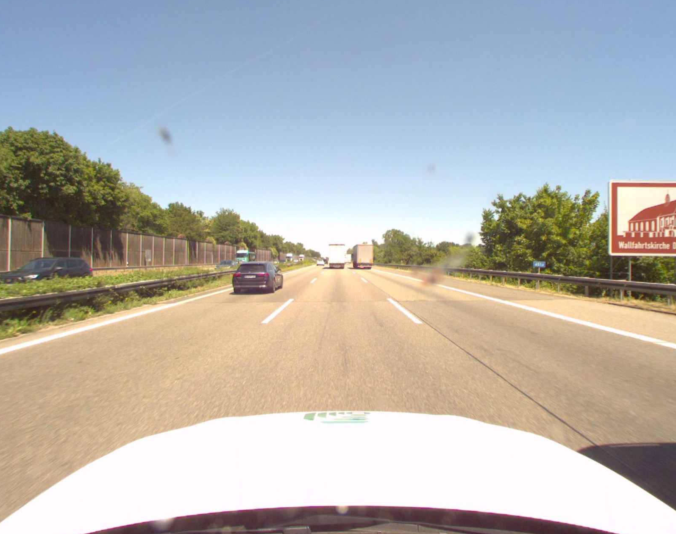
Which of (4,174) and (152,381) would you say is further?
(4,174)

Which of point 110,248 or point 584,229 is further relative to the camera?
point 110,248

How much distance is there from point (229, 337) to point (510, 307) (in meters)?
8.60

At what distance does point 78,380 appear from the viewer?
17.7 ft

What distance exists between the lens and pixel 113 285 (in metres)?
13.3

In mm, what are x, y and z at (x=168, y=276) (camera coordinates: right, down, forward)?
(-7474, 423, 18003)

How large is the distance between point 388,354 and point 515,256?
24.4 m

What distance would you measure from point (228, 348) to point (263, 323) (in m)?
2.69

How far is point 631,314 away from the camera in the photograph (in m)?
10.8

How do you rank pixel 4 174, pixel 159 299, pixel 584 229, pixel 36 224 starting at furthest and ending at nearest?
pixel 36 224 → pixel 4 174 → pixel 584 229 → pixel 159 299

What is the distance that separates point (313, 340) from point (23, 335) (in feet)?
21.4

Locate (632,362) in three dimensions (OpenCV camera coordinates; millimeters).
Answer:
(4237, 1353, 6040)

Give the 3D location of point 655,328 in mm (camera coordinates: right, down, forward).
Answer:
(6636, 1264, 8761)

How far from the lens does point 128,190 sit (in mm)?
58300

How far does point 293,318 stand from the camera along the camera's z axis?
34.4 feet

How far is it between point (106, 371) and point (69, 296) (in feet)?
22.3

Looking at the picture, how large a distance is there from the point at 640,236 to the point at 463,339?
39.2 ft

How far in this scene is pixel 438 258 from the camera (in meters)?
59.1

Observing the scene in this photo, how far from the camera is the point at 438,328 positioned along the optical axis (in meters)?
9.05

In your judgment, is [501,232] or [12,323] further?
[501,232]

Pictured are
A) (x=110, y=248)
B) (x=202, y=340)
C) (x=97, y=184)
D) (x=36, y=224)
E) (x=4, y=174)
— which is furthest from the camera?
(x=110, y=248)

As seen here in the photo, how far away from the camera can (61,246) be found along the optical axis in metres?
41.8

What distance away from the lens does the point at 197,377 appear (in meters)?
5.33
